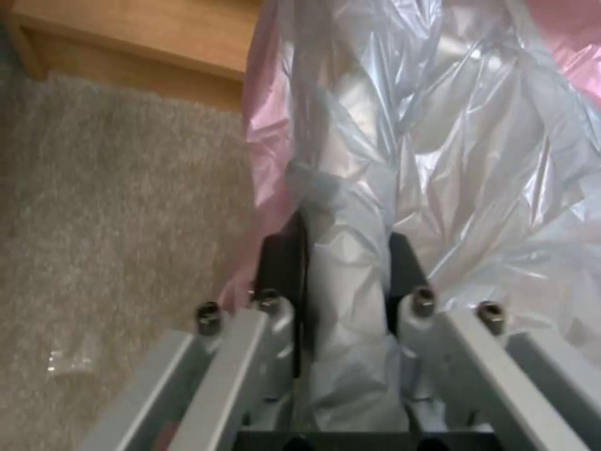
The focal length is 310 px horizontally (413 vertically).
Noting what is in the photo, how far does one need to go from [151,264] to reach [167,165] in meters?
0.089

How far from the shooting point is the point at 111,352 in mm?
291

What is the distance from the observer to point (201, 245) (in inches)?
13.60

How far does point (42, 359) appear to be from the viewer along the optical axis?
27.5 cm

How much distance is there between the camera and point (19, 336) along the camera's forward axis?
0.905 feet

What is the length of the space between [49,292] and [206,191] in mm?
167

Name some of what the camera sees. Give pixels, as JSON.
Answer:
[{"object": "garbage bag", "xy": [438, 156]}]

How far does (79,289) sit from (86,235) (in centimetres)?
4.2

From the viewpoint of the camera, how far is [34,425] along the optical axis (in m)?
0.261

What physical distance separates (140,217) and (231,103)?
0.489ft

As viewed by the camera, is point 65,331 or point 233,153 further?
point 233,153

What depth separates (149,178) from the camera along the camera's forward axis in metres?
0.346

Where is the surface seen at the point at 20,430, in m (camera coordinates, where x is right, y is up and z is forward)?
(-0.237, -0.130, 0.258)

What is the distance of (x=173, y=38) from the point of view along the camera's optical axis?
0.338m

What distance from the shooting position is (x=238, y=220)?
368 millimetres

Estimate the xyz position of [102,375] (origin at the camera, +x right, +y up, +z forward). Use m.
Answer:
(-0.185, -0.105, 0.283)

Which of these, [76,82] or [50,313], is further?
[76,82]
